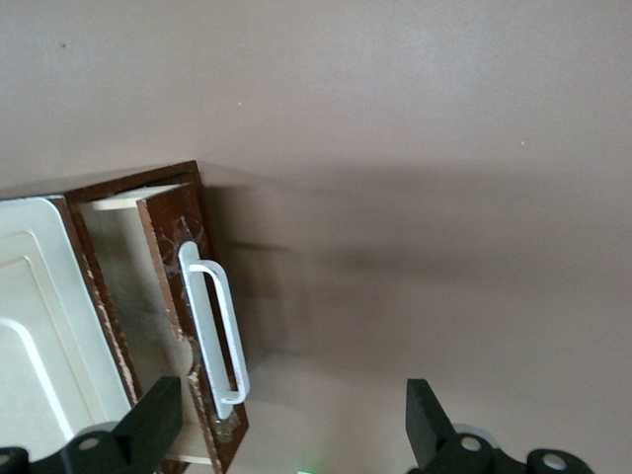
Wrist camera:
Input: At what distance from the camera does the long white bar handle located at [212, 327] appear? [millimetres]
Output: 411 mm
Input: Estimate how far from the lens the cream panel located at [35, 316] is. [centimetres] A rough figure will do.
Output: 31 cm
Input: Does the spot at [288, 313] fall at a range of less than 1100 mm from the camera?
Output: yes
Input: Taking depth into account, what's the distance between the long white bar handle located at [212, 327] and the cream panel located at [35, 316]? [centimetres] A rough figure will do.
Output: 16 cm
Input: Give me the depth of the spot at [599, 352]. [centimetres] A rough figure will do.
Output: 46 cm
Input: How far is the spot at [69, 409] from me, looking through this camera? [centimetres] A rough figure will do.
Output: 35 cm
